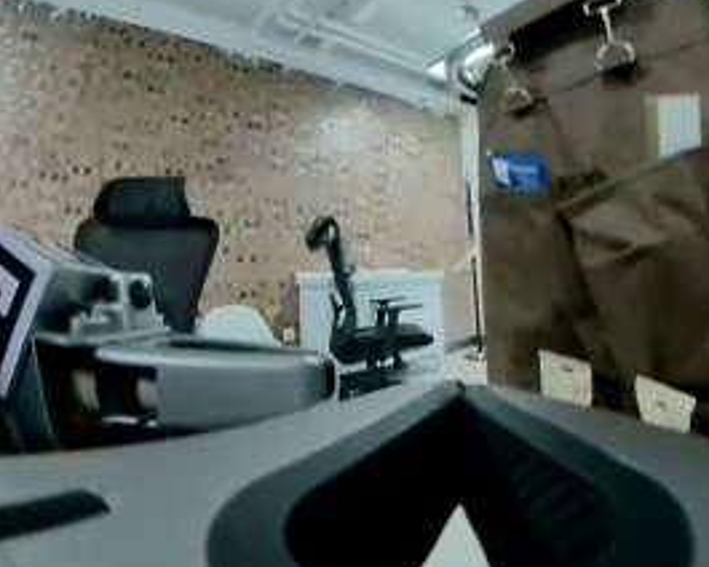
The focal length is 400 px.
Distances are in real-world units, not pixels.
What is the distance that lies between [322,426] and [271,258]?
9.261ft

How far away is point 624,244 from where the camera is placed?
212 millimetres

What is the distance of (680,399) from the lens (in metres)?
0.222

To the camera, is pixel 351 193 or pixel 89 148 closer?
pixel 89 148

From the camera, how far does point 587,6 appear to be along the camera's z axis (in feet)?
0.749

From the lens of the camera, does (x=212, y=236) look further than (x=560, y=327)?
Yes

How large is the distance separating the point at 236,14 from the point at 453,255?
2.660 metres

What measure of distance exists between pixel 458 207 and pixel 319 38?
1.935m

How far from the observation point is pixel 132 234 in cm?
134.7

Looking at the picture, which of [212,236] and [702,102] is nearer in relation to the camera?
[702,102]

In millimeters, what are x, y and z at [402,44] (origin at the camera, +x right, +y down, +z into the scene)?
(335, -2021, 3042)

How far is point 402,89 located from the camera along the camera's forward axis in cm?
332.5

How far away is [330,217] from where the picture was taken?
2240 millimetres

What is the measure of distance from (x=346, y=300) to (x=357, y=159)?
4.648ft

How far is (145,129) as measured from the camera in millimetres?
2442

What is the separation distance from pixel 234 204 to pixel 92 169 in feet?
2.967

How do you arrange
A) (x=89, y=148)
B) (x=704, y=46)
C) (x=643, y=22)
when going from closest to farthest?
(x=704, y=46) → (x=643, y=22) → (x=89, y=148)

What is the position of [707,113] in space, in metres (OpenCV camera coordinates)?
(0.235, -0.104, 0.187)

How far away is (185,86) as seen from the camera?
253.9cm

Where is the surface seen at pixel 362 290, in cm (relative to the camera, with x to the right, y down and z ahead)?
(4.7, 4.2, 252.7)

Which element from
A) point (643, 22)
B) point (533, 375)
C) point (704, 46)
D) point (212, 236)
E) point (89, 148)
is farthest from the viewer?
point (89, 148)

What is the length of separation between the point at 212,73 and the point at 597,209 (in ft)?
9.851

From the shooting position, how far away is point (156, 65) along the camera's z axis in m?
2.440
